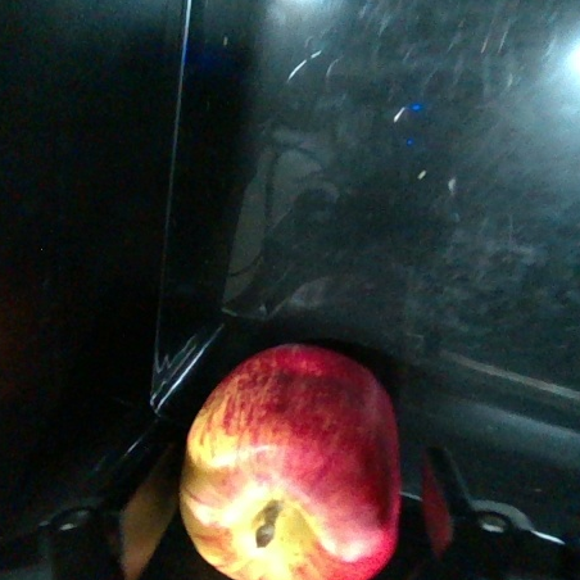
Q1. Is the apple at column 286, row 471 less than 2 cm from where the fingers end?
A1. No

